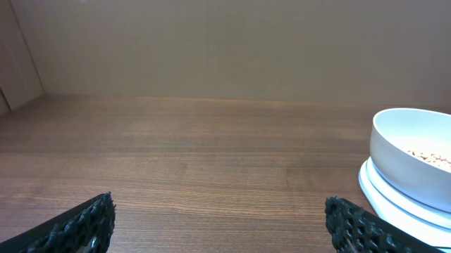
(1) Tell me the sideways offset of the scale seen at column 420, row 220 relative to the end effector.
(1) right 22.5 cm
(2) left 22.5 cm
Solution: 1
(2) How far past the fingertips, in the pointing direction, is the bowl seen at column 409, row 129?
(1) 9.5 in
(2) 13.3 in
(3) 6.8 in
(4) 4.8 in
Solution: 1
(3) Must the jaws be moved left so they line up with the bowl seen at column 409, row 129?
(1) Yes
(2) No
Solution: 2
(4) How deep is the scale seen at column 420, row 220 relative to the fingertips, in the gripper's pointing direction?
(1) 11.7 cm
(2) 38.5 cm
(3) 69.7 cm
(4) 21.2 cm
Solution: 1
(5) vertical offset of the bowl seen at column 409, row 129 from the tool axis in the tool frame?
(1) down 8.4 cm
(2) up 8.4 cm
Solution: 1
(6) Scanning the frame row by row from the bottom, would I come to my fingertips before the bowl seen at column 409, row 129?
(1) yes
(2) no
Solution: 1
